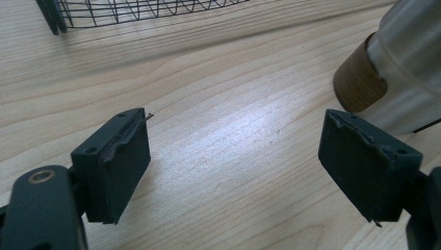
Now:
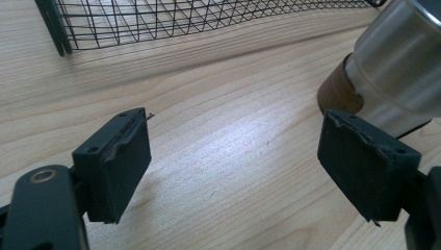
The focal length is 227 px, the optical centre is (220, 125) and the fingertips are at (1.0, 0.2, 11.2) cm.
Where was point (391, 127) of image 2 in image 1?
[417, 116]
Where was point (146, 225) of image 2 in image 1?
[145, 218]
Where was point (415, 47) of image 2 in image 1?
out of view
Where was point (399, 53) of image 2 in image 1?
[437, 29]
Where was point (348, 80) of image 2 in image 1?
[371, 63]
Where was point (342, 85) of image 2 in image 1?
[363, 69]
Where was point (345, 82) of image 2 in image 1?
[367, 65]
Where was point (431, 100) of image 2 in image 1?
out of view
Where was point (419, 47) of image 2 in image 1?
out of view
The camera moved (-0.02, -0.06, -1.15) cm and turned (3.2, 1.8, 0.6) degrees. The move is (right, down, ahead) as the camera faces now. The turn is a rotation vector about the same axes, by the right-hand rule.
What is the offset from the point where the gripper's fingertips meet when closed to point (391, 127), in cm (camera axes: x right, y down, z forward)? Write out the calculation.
Same point in image 1: (417, 116)
Lens distortion: small
Without the rotation = (417, 116) rotated by (-3.2, -1.8, -0.6) degrees = (405, 127)
Shift in x = 405 - 391 = 14 px
Pixels from centre = 405 - 220 = 185 px
Depth = (focal length * move right - pixels from centre * move ahead) / shift = (227 * (-0.02) - 185 * (-1.15)) / 14 = (-4.54 - (-212.75)) / 14 = 208.21 / 14 = 14.9 cm
Right of the camera: about 11.4 cm
Down from the camera: about 0.2 cm
From the fingertips = (right, down, depth) - fingertips = (11.4, 0.2, 14.9) - (1.0, 0.2, 11.2) = (10.4, 0.0, 3.7) cm
If I closed now, would that point be between the fingertips? no
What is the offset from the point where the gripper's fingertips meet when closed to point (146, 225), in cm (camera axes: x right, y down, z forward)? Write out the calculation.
Same point in image 1: (145, 218)
Lens distortion: small, but there's too little parallax to triangulate reliably
Estimated depth: about 11.0 cm
Right of the camera = (x - centre x) * depth / focal length = (146 - 220) * 11.0 / 227 = -3.6 cm
Down from the camera = (y - centre y) * depth / focal length = (225 - 125) * 11.0 / 227 = 4.8 cm
From the fingertips = (right, down, depth) - fingertips = (-3.6, 4.8, 11.0) - (1.0, 0.2, 11.2) = (-4.6, 4.6, -0.2) cm
If I closed now, would that point be between the fingertips? no
